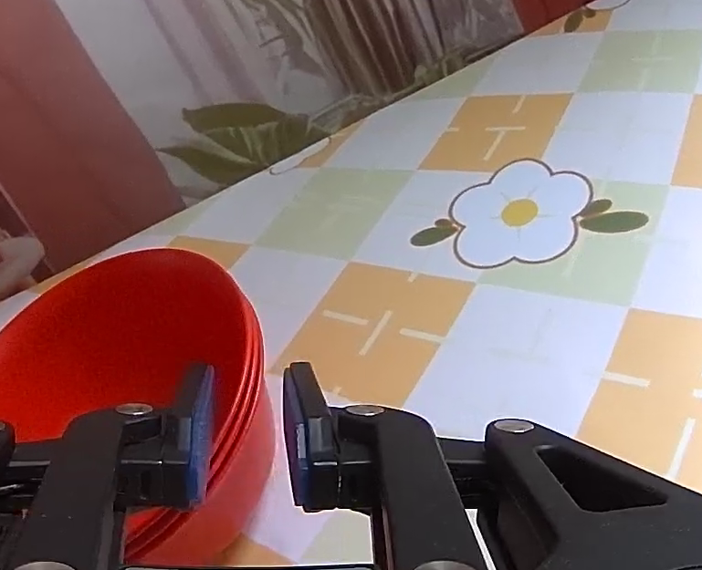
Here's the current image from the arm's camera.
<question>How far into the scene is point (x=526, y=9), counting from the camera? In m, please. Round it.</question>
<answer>0.47 meters, roughly.</answer>
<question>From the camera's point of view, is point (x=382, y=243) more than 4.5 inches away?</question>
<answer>Yes.</answer>
